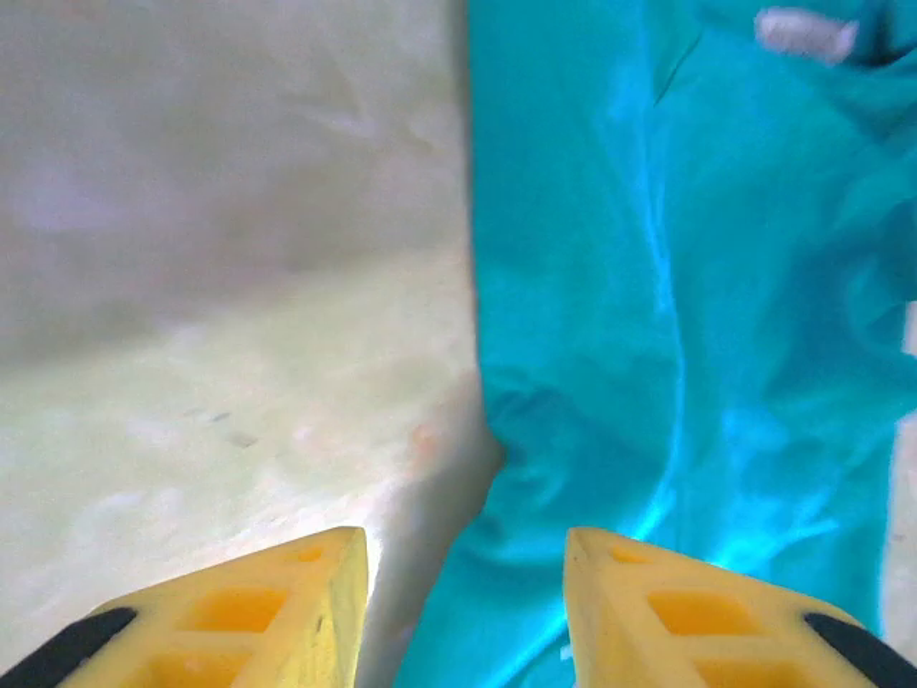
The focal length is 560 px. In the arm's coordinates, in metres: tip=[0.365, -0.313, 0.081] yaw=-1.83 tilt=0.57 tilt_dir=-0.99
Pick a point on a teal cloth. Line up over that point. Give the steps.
Teal cloth: at (695, 240)
Where the gripper would land: (371, 426)
Error right in the image: about 0.095 m
Error up in the image: about 0.054 m
Image right, in the arm's axes = (cos(yaw), sin(yaw)) = (cos(-1.83), sin(-1.83)) = (-0.256, -0.967)
Image up, in the arm's axes = (-sin(yaw), cos(yaw)) = (0.967, -0.256)
Move = error right * image right + error up * image up = 0.095 * (-0.256, -0.967) + 0.054 * (0.967, -0.256) = (0.028, -0.106) m
Target = tip + move = (0.365, -0.313) + (0.028, -0.106) = (0.393, -0.419) m
Distance to move = sqrt(0.028^2 + (-0.106)^2) = 0.110 m
Already lined up (within 0.02 m)? 0.110 >= 0.02, so no
